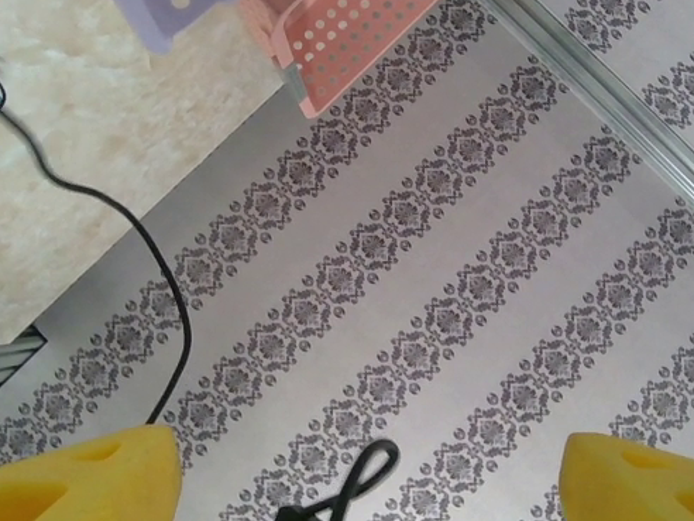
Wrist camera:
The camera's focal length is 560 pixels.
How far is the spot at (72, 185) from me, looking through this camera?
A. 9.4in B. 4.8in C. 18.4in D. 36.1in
C
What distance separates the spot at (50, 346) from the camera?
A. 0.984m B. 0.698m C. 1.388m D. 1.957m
B
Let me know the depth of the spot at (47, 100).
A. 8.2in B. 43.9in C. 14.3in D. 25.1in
C
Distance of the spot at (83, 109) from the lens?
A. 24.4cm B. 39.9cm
B
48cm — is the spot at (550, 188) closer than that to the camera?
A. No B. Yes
A
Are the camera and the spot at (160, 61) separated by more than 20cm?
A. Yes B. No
A
